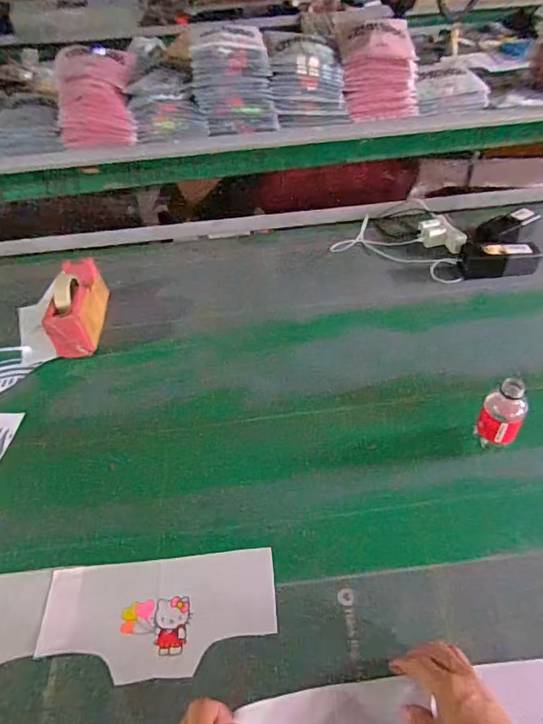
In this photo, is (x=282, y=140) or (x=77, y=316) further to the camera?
(x=282, y=140)

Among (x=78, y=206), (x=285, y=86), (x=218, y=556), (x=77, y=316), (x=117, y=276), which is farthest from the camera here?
(x=78, y=206)

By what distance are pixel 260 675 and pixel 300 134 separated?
5.081ft

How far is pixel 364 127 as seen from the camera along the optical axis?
1.599m

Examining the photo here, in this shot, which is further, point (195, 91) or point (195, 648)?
point (195, 91)

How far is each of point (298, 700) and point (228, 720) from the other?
88 millimetres

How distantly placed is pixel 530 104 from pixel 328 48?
0.700 meters

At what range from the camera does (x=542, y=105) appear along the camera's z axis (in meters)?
1.573

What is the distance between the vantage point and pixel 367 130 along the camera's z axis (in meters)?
1.602

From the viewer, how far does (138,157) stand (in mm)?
1638

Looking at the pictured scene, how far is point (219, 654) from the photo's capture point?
0.562m

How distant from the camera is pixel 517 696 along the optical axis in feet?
1.671

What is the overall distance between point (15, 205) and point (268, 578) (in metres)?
1.536

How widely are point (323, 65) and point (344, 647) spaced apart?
157.0 centimetres

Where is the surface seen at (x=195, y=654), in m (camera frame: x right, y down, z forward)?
(-0.089, 0.342, 0.561)

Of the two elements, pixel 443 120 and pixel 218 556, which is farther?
pixel 443 120

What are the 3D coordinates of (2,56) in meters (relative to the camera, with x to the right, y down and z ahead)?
(-1.205, -1.365, 2.146)

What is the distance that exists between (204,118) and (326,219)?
2.073 ft

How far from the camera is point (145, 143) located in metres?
1.614

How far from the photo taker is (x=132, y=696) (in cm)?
53.8

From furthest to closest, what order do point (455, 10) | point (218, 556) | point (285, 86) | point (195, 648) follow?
point (455, 10) → point (285, 86) → point (218, 556) → point (195, 648)

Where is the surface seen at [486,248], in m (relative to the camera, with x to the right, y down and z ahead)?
(0.449, -0.236, 1.000)

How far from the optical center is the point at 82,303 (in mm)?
922
